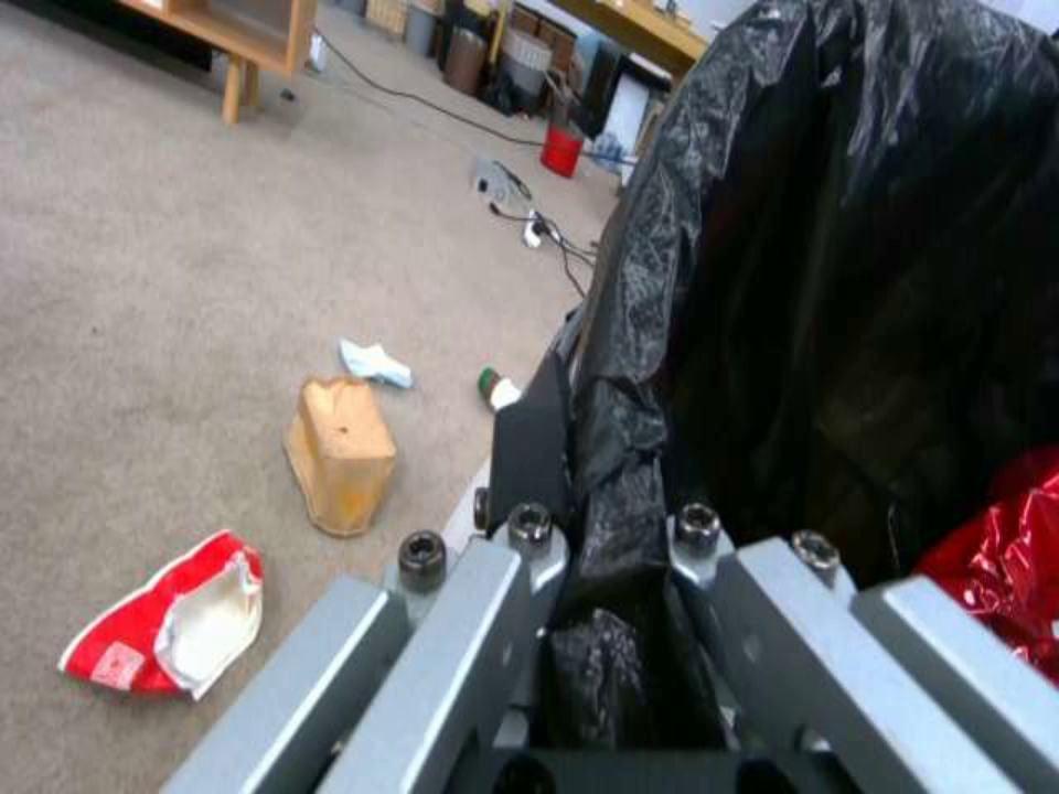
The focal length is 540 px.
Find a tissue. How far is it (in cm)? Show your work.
Location: (376, 362)
Edges: (339, 353), (411, 372)
Apparent span = sqrt((411 - 339)^2 + (372 - 353)^2) = 74 px
Real span: about 12.1 cm
Distance from the camera = focal length * real span / apparent span = 540 * 12.1 / 74 = 88.3 cm
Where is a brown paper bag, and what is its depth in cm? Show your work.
Location: (340, 452)
Edges: (293, 472), (391, 436)
Apparent span = sqrt((391 - 293)^2 + (472 - 436)^2) = 104 px
Real span: about 12.9 cm
Distance from the camera = focal length * real span / apparent span = 540 * 12.9 / 104 = 67.0 cm
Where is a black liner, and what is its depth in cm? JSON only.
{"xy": [862, 276], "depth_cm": 18.6}
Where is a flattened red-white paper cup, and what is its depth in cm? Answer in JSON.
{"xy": [166, 619], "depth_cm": 45.2}
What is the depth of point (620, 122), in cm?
369.8
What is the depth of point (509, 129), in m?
3.099
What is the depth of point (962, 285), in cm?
18.9
